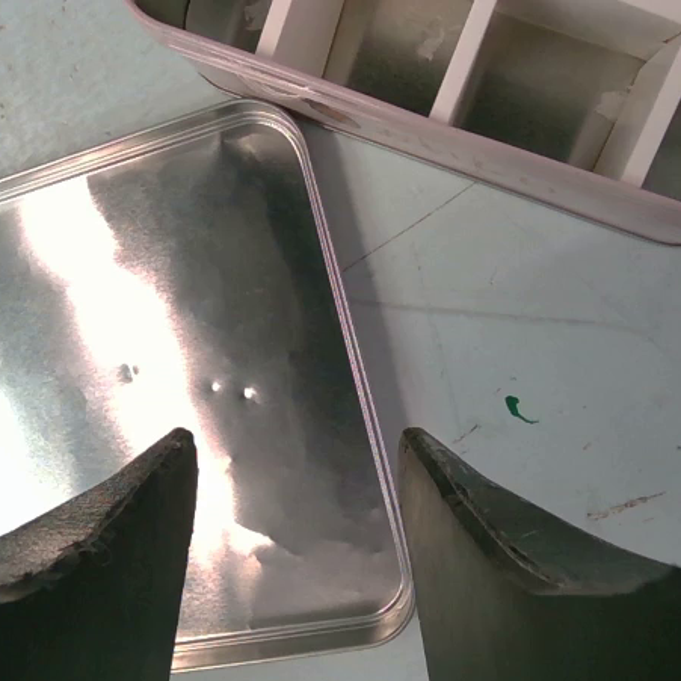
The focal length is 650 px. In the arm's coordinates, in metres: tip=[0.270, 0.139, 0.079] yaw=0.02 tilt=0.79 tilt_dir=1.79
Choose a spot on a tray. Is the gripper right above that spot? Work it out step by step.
Tray: pixel (97, 302)
Going straight down, the gripper lands at: (339, 390)
Gap right in the image ≈ -0.087 m
Gap up in the image ≈ 0.031 m
Image right, in the arm's axes = (cos(yaw), sin(yaw)) = (cos(0.02), sin(0.02)) = (1.000, 0.020)
Image up, in the arm's axes = (-sin(yaw), cos(yaw)) = (-0.020, 1.000)
Move = gap right × image right + gap up × image up = -0.087 × (1.000, 0.020) + 0.031 × (-0.020, 1.000) = (-0.088, 0.029) m
Goal = tip + move = (0.270, 0.139) + (-0.088, 0.029) = (0.182, 0.168) m
Distance to move = √((-0.088)² + 0.029²) = 0.093 m
Lined up (within 0.02 m)? 0.093 ≥ 0.02, so no
